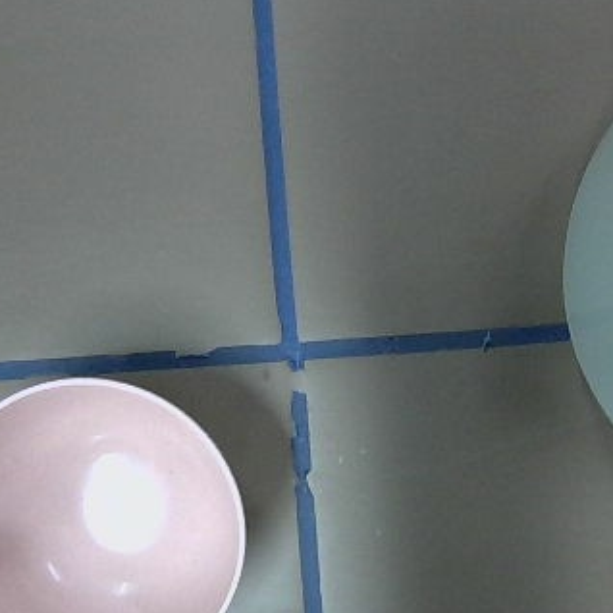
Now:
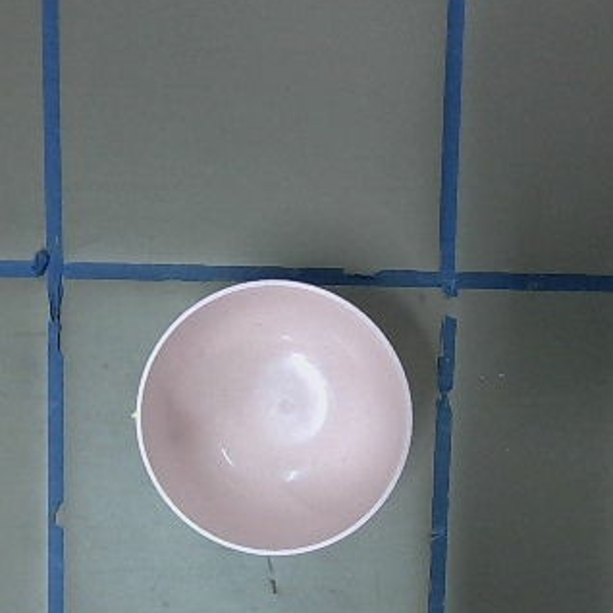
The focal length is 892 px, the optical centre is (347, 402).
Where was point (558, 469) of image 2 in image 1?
[437, 548]
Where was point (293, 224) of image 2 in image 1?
[114, 306]
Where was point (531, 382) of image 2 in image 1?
[396, 455]
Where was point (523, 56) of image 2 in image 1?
[346, 98]
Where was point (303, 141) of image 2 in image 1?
[115, 214]
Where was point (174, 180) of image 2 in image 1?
out of view
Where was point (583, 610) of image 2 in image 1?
out of view
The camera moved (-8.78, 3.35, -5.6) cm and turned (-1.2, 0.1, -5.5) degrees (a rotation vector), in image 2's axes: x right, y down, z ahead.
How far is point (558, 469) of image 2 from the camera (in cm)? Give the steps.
In image 1: (437, 548)
Lens distortion: small
With the camera's turn undone = (437, 548) rotated by (1.2, -0.1, 5.5) degrees = (422, 537)
Disparity in x = 422 - 558 = -136 px
Pixels from centre = 422 - 347 = 75 px
Depth = (focal length * move right - pixels from centre * move ahead) / disparity = (892 * (-8.78) - 75 * (-5.6)) / (-136) = (-7831.76 - (-420)) / (-136) = -7411.76 / (-136) = 54.5 cm
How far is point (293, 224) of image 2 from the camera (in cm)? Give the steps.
In image 1: (114, 306)
Lens distortion: small
With the camera's turn undone = (114, 306) rotated by (1.2, -0.1, 5.5) degrees = (123, 265)
Disparity in x = 123 - 293 = -170 px
Pixels from centre = 123 - 347 = -224 px
Depth = (focal length * move right - pixels from centre * move ahead) / disparity = (892 * (-8.78) - (-224) * (-5.6)) / (-170) = (-7831.76 - 1254.4) / (-170) = -9086.16 / (-170) = 53.4 cm
